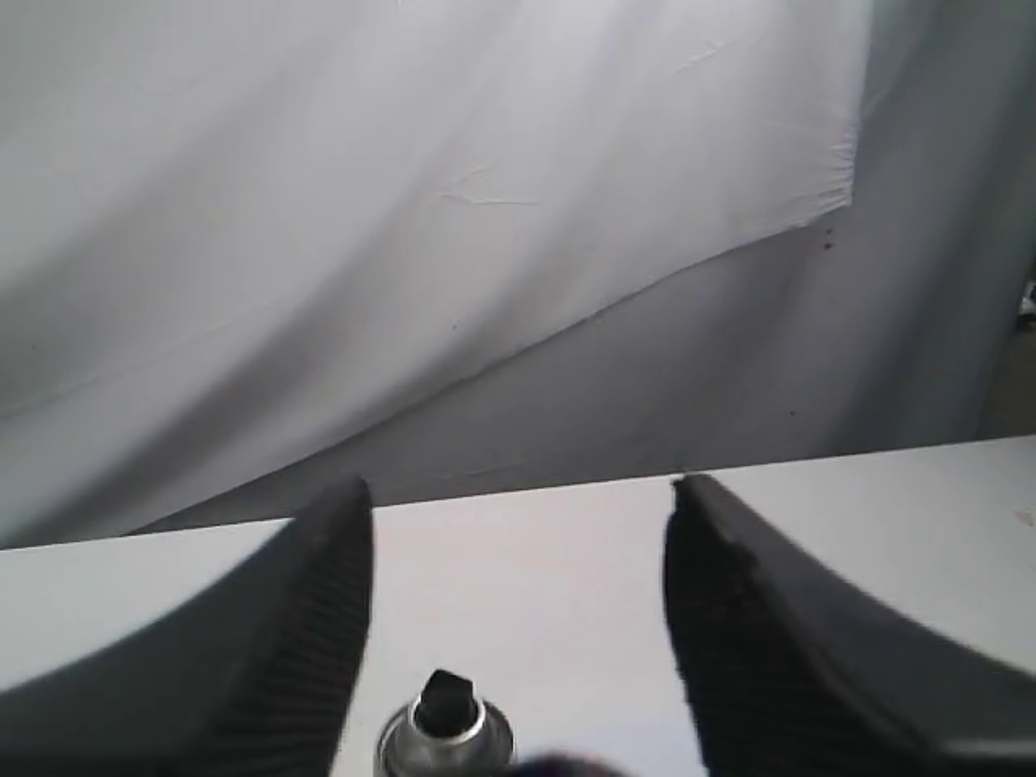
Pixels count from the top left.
Edge to edge, the black nozzle at [447, 708] spans 2.4cm.
The black nozzle at [447, 708] is at a depth of 31.7cm.
